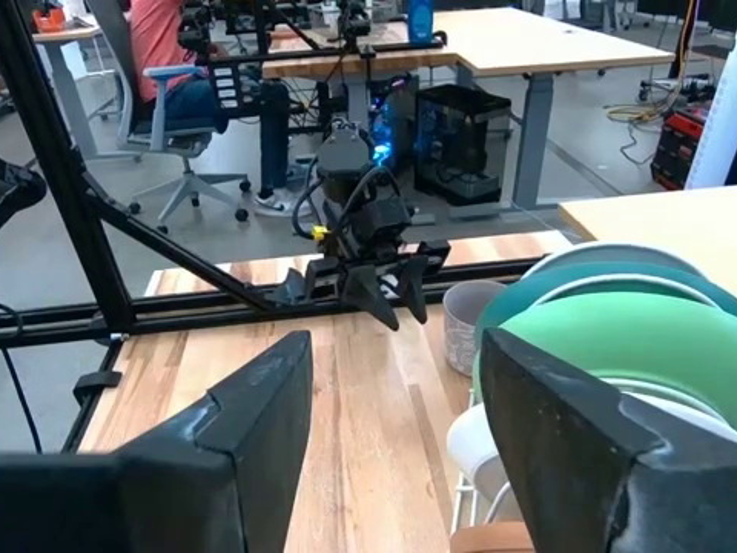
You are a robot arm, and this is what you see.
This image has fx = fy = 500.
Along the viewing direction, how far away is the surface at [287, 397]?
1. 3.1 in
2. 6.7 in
1
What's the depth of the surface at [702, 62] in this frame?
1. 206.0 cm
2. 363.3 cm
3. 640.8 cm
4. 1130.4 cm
2
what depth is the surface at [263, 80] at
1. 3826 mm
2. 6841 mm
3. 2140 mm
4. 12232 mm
3
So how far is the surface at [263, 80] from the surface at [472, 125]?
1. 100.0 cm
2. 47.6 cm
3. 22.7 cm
1
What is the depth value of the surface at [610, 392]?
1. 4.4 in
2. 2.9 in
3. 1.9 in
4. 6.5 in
2
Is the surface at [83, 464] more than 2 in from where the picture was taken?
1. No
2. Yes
1
